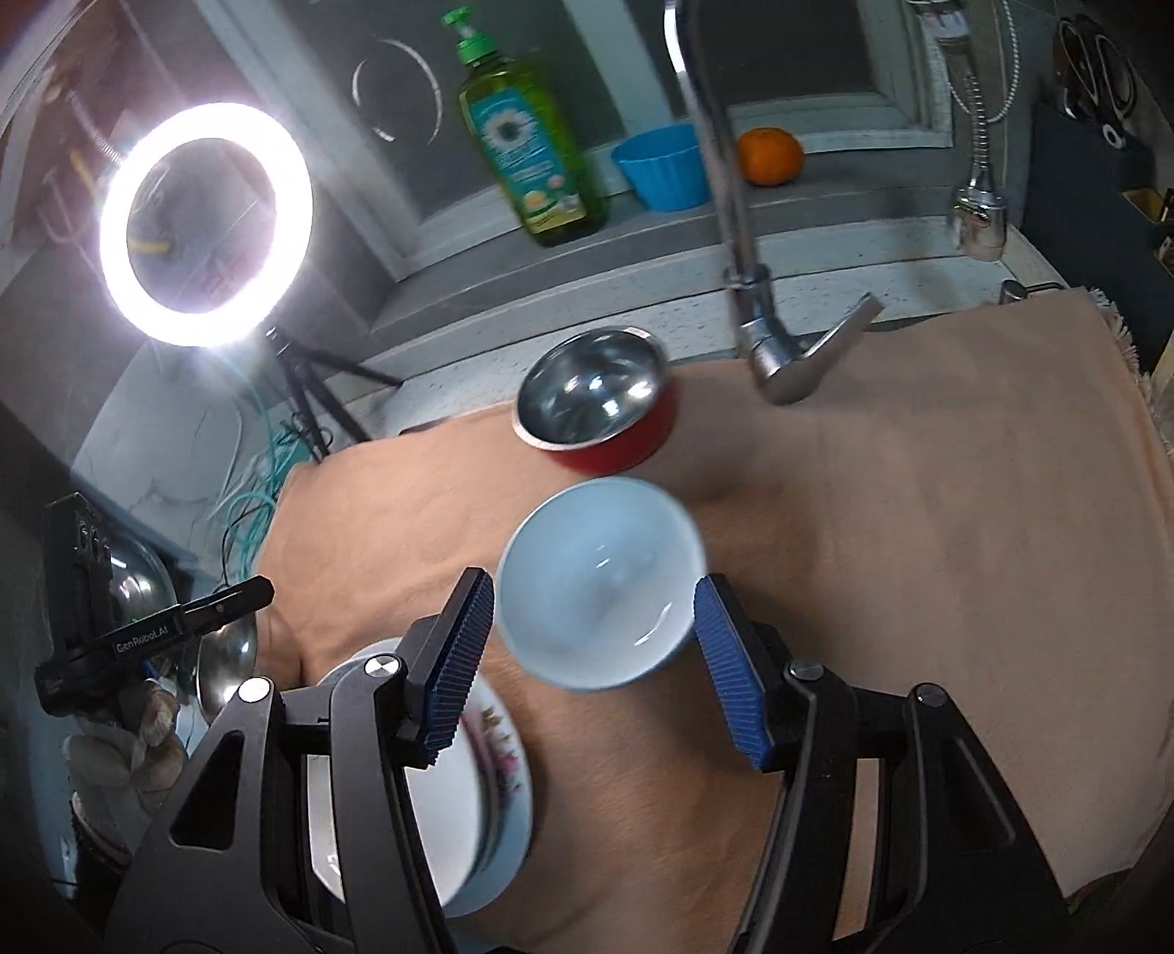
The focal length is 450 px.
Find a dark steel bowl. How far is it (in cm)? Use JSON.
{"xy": [596, 402], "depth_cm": 33.4}
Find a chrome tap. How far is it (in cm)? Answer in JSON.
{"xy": [789, 369], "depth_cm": 26.6}
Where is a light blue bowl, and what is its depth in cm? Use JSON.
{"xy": [662, 164], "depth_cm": 34.5}
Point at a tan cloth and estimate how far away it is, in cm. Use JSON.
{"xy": [960, 518], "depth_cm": 20.4}
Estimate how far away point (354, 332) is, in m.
0.52
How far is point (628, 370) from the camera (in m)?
0.32
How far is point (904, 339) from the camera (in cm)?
27.5
